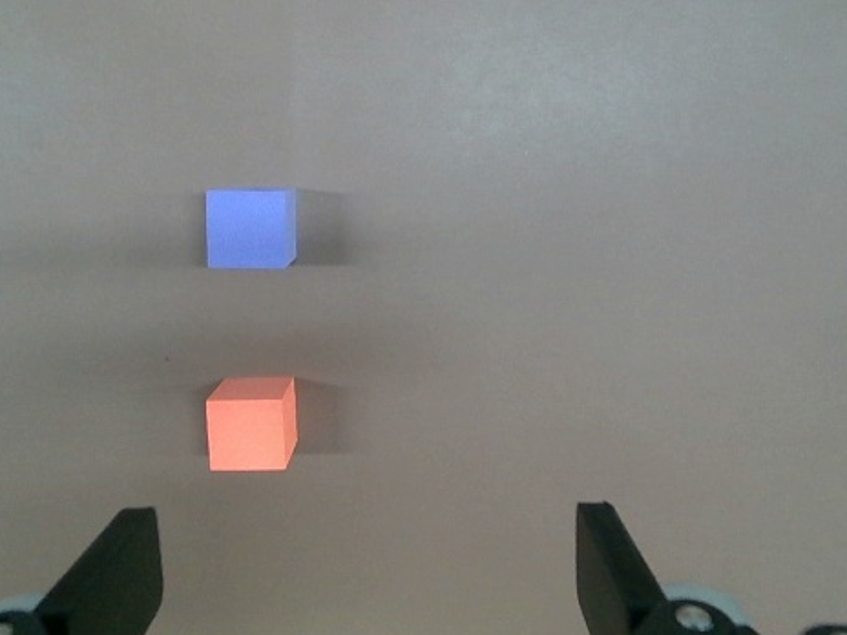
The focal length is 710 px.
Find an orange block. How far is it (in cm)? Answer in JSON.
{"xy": [250, 411], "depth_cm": 56.8}
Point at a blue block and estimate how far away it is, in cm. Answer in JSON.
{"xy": [250, 221], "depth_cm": 54.1}
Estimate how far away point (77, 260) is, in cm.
60.7
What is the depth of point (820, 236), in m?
0.606
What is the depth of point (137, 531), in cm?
14.9
